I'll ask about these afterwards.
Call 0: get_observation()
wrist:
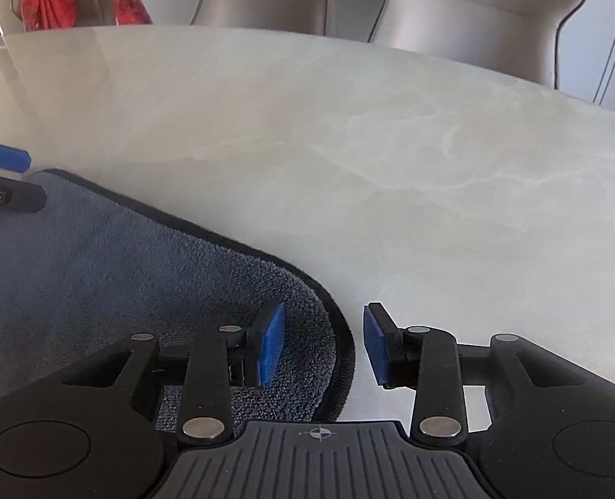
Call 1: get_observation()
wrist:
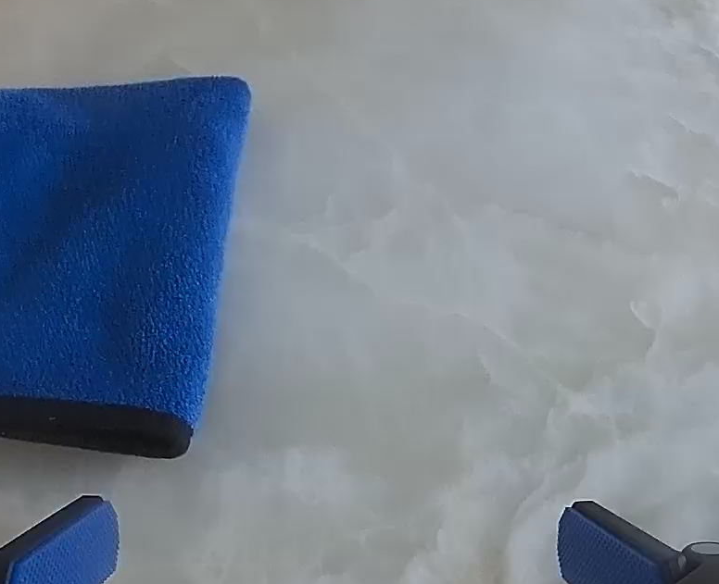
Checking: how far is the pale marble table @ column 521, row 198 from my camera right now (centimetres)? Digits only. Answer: 33.6
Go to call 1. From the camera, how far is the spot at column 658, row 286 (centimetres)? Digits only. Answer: 31.1
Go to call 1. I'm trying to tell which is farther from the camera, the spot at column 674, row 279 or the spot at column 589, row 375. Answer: spot at column 674, row 279
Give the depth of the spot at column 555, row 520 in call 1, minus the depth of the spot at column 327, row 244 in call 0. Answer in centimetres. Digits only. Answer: 4.7
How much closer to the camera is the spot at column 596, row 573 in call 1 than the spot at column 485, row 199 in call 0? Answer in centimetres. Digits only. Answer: 7.8
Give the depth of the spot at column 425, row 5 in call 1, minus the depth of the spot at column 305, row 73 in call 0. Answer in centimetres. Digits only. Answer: 17.5
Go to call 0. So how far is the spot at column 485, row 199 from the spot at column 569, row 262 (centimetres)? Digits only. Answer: 5.5
